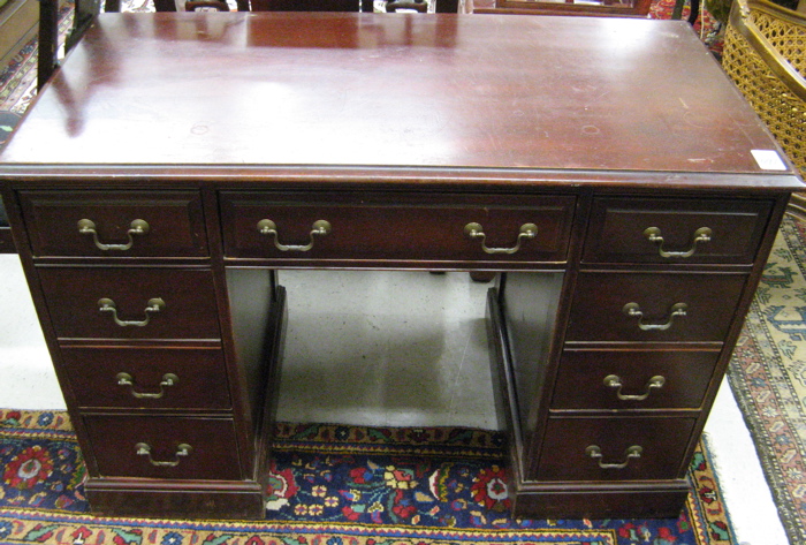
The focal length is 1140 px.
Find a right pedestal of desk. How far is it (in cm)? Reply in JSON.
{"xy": [624, 352], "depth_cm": 203.7}
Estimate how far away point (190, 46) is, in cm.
211.2
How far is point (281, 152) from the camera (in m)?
1.824
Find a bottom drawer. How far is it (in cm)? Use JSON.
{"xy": [164, 447], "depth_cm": 217.6}
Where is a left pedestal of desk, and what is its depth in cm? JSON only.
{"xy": [152, 349], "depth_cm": 202.4}
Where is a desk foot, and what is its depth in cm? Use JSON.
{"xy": [176, 499], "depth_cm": 224.8}
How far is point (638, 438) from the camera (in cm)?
217.2
